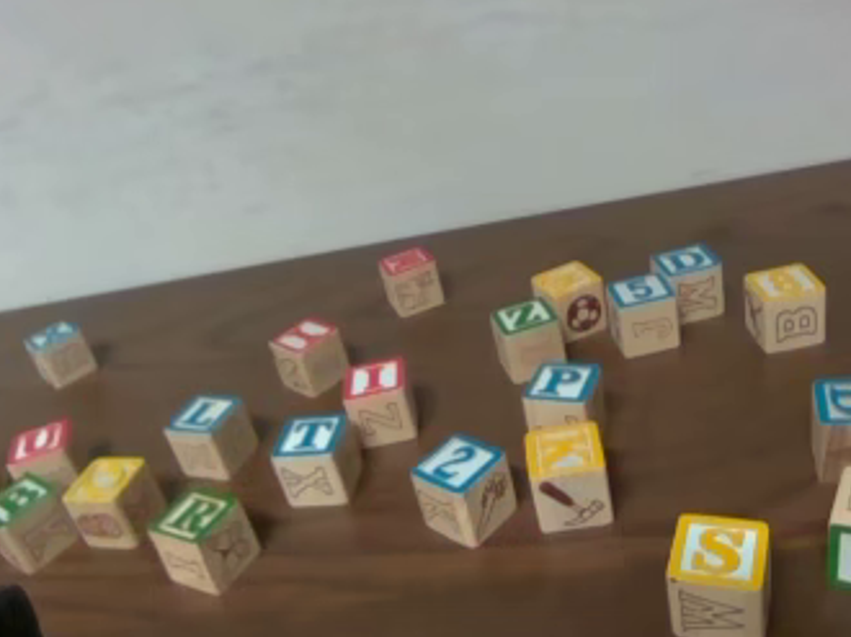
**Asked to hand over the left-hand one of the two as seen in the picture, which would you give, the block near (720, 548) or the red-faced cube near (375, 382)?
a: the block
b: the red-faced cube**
b

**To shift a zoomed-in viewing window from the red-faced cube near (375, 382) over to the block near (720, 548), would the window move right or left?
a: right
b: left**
a

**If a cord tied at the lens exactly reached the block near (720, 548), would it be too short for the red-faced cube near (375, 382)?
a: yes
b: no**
a

